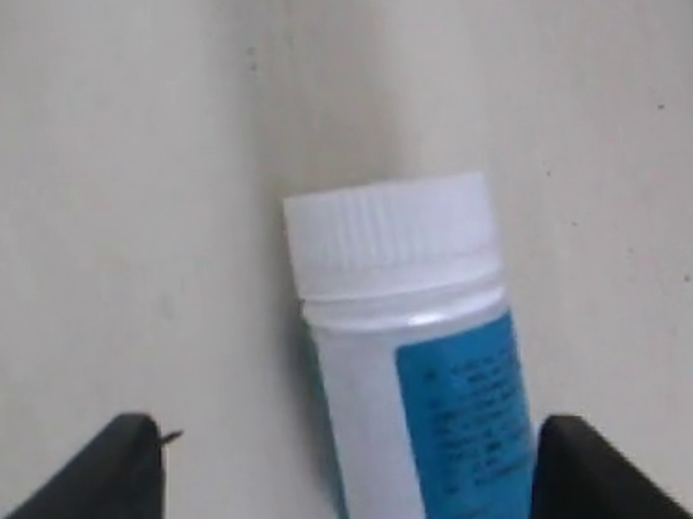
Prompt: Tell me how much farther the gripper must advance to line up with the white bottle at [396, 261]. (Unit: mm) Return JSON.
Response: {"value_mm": 40}

